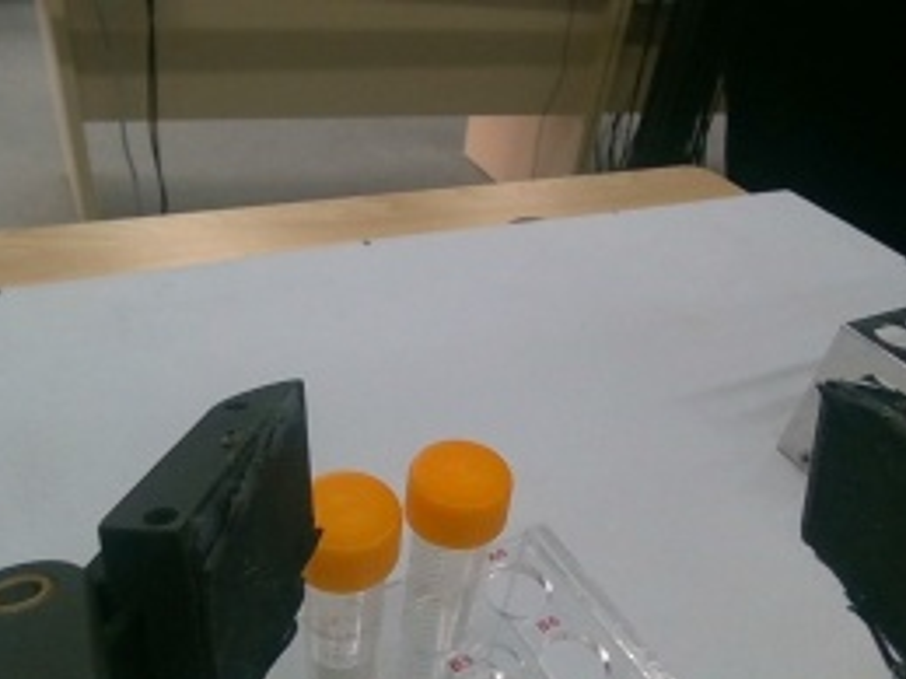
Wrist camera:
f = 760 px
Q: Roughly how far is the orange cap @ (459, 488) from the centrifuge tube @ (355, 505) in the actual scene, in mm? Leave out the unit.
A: 21
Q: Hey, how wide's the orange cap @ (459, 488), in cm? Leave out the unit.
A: 2.0
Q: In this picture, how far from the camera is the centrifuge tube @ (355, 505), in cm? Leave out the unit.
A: 13.9
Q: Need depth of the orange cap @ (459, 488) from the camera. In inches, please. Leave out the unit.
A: 5.8
